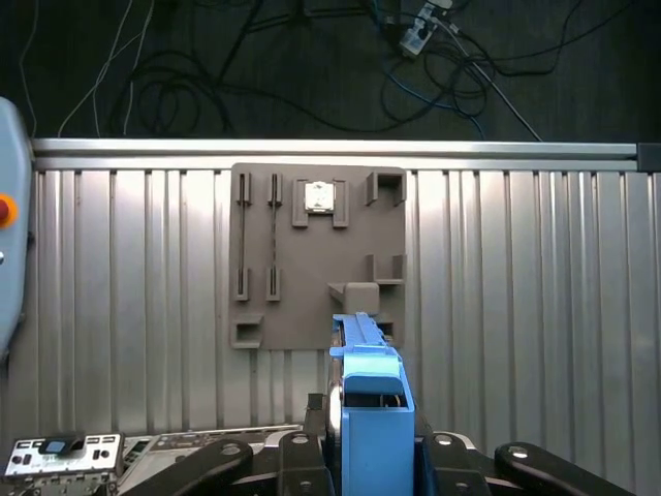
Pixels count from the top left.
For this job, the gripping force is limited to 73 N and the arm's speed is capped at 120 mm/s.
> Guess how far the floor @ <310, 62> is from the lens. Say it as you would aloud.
Fifty-one inches.
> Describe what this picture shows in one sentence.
A gripper with a blue part in the middle reaches over a grey plate with brackets on a ridged metal table, with loose cables on the dark floor beyond.
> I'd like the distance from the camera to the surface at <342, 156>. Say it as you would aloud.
Nineteen inches.
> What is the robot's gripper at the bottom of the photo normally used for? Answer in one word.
Grasping
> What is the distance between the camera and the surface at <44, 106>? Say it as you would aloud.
Forty-eight inches.
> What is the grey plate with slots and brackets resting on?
It is resting on a ridged metal table surface.
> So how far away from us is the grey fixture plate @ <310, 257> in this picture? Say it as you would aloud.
Nineteen inches.
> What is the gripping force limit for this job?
The gripping force limit is 73 N.
